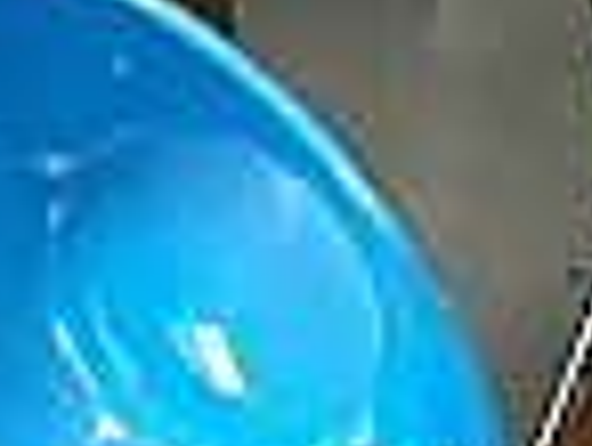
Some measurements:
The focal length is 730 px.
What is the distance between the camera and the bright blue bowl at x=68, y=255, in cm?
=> The depth is 18.4cm.
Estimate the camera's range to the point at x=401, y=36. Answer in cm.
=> Approximately 45.0cm.
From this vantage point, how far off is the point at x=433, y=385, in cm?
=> The camera is 12.4cm from the point at x=433, y=385.
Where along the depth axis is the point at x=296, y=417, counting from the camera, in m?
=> The depth is 0.171m.
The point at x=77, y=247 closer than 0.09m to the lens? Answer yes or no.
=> No.
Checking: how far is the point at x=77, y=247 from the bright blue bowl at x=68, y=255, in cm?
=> About 0.3cm apart.
